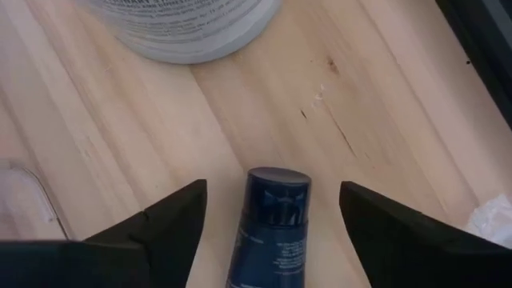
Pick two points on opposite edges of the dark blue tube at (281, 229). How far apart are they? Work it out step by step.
Real span: about 2.9 cm
Edges: (239, 226), (307, 231)
Apparent span = sqrt((307 - 239)^2 + (231 - 226)^2) = 68 px
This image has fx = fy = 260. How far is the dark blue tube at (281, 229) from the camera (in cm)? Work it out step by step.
Distance from the camera = focal length * real span / apparent span = 260 * 2.9 / 68 = 11.1 cm
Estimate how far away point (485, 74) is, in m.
0.129
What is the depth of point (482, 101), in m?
0.131
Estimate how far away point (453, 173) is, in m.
0.131
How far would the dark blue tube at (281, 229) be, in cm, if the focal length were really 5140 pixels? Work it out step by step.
Distance from the camera = focal length * real span / apparent span = 5140 * 2.9 / 68 = 219.2 cm
